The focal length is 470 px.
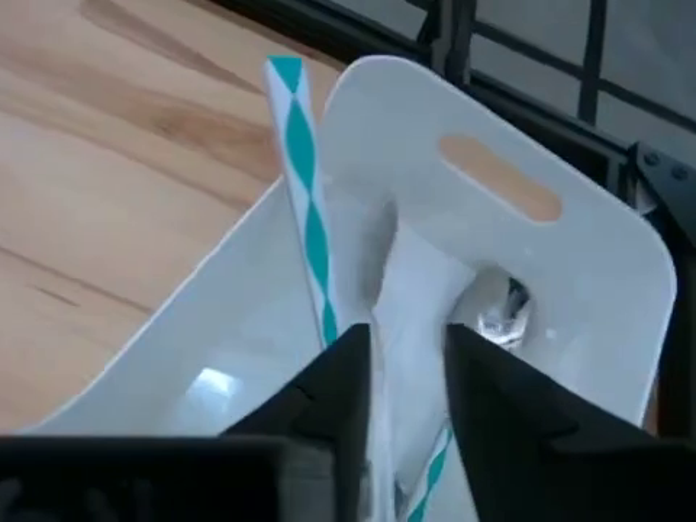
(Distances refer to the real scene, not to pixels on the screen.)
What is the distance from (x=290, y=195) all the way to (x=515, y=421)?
4.63 inches

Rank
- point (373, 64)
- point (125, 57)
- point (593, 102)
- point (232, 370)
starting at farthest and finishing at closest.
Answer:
point (593, 102), point (125, 57), point (232, 370), point (373, 64)

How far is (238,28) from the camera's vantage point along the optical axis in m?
0.274

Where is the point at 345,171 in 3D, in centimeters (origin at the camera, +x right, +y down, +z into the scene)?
(-0.1, -4.0, 21.1)

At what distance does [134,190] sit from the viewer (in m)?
0.218

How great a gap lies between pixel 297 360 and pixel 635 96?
1.852 m

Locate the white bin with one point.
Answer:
(534, 276)

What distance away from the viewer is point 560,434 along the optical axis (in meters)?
0.059

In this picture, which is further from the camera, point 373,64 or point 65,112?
point 65,112

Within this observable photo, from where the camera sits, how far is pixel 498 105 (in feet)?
0.891

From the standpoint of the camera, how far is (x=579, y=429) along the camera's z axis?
6.0 cm

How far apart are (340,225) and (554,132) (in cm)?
15.2

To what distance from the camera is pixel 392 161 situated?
20.4 centimetres

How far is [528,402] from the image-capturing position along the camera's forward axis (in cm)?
6.7

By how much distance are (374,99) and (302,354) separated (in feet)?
0.356

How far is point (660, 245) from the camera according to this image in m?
0.180

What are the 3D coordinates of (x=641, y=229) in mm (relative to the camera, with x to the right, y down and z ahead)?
(117, -12, 182)

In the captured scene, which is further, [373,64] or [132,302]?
[132,302]
